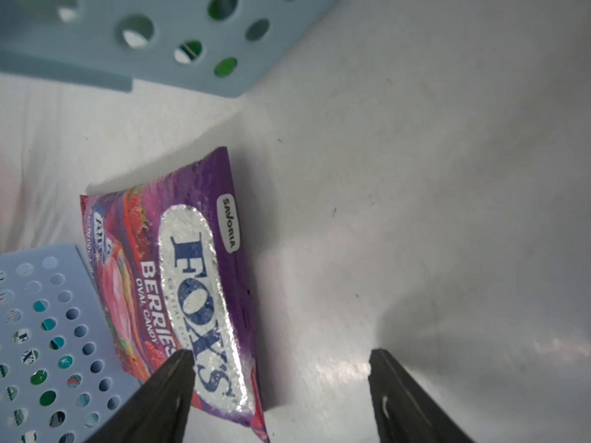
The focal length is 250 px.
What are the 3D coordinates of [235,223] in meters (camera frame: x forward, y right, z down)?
(0.109, -0.027, 0.001)

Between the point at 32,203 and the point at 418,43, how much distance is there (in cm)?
35.2

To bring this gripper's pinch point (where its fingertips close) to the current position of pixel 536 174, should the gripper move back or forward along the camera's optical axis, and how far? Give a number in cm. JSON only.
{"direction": "back", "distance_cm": 2.4}

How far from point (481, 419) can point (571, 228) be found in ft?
0.22

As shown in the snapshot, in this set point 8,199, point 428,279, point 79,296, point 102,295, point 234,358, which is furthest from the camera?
point 8,199

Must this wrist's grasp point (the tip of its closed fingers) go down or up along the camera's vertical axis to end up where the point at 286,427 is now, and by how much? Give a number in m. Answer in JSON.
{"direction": "down", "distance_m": 0.055}

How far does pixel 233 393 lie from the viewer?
0.11m

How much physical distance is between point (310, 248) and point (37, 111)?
10.24 inches

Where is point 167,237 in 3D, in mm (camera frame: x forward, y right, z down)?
(115, -61, 7)

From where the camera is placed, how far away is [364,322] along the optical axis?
0.335 ft

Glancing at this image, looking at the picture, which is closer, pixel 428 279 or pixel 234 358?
pixel 428 279

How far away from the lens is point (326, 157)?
9.5 centimetres

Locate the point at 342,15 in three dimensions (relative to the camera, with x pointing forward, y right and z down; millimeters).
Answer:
(83, 15, -63)

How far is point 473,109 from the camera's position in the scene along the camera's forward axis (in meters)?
0.07

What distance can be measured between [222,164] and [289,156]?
1.11 inches

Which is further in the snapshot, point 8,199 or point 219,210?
point 8,199

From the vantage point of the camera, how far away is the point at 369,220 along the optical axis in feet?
0.30

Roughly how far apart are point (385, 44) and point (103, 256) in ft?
0.59

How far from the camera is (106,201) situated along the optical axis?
0.14m

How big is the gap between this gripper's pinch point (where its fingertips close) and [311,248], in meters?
0.04

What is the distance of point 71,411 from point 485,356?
0.25m

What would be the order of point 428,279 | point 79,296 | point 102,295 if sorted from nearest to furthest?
point 428,279 → point 102,295 → point 79,296

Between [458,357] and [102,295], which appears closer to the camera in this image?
[458,357]

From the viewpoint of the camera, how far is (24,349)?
159mm

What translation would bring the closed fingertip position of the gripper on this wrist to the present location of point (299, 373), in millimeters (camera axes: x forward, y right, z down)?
(29, 7, 20)

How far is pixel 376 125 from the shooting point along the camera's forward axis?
85 millimetres

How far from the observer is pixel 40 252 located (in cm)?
18.9
